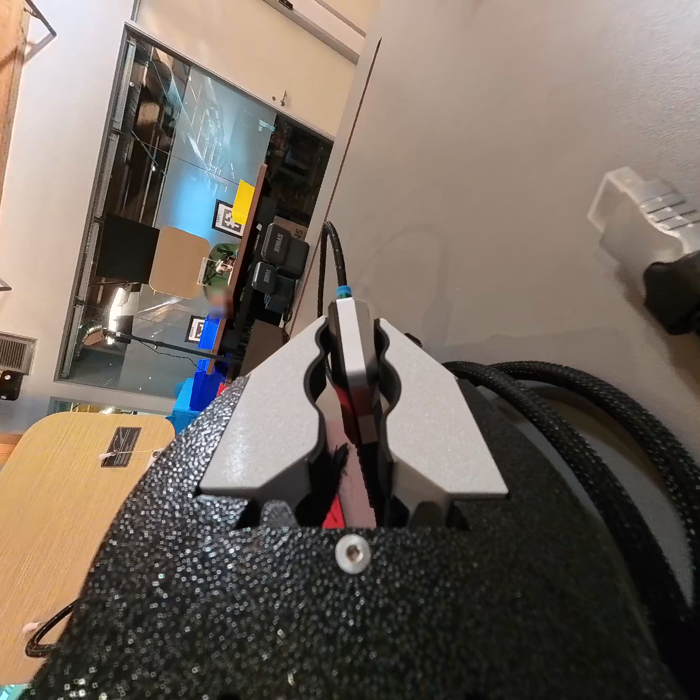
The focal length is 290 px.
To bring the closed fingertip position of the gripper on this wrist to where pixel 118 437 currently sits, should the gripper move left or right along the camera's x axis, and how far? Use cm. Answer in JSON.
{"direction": "left", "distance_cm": 41.1}

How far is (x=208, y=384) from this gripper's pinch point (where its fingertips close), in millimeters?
1919

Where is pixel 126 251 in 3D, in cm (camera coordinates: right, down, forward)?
(-106.2, -47.0, 139.4)

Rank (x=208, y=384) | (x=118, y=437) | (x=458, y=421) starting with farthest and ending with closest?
(x=208, y=384), (x=118, y=437), (x=458, y=421)

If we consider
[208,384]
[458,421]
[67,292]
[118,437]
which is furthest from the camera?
[67,292]

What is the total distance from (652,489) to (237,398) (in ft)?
0.379

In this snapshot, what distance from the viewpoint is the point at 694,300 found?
68 mm

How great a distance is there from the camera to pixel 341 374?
0.112m

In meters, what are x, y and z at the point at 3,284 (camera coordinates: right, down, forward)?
(-3.489, -0.662, 2.954)

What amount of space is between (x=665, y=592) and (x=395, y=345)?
0.091 metres

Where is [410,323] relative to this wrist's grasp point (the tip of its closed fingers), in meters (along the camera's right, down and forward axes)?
(0.041, -0.003, 0.049)

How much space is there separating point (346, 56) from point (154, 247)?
382.8cm

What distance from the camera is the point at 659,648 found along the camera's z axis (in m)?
0.067

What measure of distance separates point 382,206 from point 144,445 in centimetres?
55.5

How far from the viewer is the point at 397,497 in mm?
74

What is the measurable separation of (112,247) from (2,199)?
2859mm

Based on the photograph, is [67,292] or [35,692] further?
[67,292]

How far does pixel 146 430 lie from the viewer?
0.535 meters

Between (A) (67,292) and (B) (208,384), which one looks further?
(A) (67,292)

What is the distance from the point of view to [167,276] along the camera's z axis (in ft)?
5.055

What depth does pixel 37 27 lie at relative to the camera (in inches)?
103.98

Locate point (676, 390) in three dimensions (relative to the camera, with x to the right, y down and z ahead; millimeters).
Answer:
(86, 11, 78)

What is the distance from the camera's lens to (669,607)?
66mm

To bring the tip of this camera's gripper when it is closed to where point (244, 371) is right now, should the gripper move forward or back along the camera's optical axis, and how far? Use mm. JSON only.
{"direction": "forward", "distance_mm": 523}

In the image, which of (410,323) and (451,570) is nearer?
(451,570)

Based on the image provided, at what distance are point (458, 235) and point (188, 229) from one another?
4.039 metres

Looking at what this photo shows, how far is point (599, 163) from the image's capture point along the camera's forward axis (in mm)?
112
